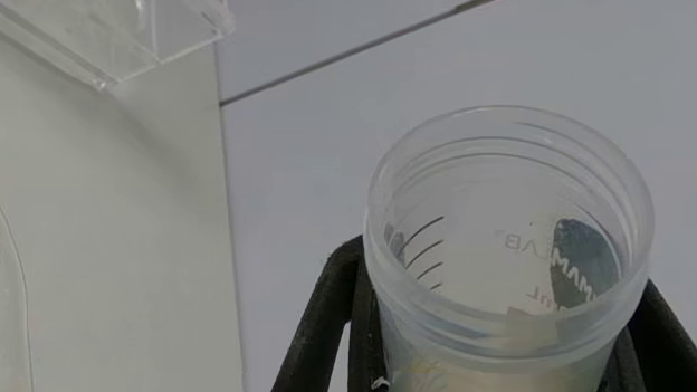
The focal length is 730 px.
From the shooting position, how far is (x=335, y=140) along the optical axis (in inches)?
16.15

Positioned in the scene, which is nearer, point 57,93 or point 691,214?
point 691,214

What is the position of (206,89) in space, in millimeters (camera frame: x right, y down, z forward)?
(-84, -62, 456)

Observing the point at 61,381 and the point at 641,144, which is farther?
the point at 641,144

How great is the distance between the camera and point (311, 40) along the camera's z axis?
1.455 feet

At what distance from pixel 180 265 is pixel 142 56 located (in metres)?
0.101

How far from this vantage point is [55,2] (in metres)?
0.323

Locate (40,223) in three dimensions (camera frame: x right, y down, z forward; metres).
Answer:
(-0.120, 0.012, 0.299)

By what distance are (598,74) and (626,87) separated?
1.6 cm

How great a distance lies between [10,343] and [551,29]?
283 mm

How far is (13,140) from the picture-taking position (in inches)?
11.94

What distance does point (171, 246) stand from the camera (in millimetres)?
371

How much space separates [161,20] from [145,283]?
116 mm

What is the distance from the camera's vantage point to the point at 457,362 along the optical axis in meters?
0.090

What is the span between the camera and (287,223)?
40.7 cm

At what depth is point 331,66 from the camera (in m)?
0.429

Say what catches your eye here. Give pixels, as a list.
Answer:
- tube (508,241)
